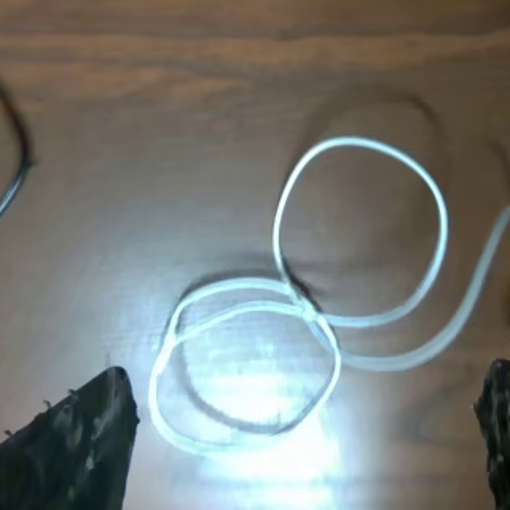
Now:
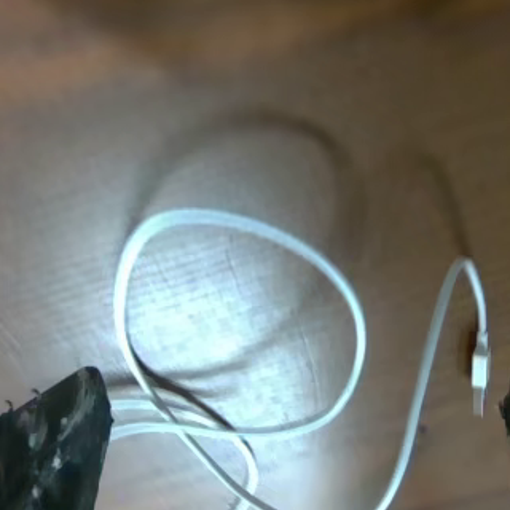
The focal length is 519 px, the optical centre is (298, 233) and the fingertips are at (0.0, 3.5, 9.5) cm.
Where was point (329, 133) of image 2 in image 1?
[437, 117]
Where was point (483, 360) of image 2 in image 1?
out of view
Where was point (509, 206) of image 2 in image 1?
out of view
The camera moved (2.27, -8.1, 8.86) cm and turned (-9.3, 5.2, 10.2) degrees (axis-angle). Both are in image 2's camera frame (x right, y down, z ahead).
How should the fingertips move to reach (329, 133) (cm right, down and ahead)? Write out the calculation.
Match in image 1: (437, 117)
Lens distortion: small
Without the rotation = (437, 117) rotated by (9.3, -5.2, -10.2) degrees = (363, 8)
Shift in y = 8 - 133 = -125 px
Pixels from centre = 8 - 233 = -225 px
Depth = (focal length · move down - pixels from centre · move ahead) / shift = (519 · (-8.1) - (-225) · 8.86) / (-125) = (-4203.9 - (-1993.5)) / (-125) = -2210.4 / (-125) = 17.7 cm
Right of the camera = (x - centre x) · depth / focal length = (329 - 298) · 17.7 / 519 = 1.1 cm
Down from the camera = (y - centre y) · depth / focal length = (133 - 233) · 17.7 / 519 = -3.4 cm
From the fingertips = (right, down, depth) - fingertips = (1.1, -3.4, 17.7) - (0.0, 3.5, 9.5) = (1.1, -6.9, 8.2) cm
If I closed now, would that point be between the fingertips? no
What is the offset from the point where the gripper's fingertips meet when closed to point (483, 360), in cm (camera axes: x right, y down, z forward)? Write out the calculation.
Match in image 1: out of view, so can't triangulate
Depth ≈ 22.5 cm
Right of the camera = (x - centre x) · depth / focal length = (483 - 298) · 22.5 / 519 = 8.0 cm
Down from the camera = (y - centre y) · depth / focal length = (360 - 233) · 22.5 / 519 = 5.5 cm
From the fingertips = (right, down, depth) - fingertips = (8.0, 5.5, 22.5) - (0.0, 3.5, 9.5) = (8.0, 2.0, 13.0) cm
If I closed now, would that point be between the fingertips? no
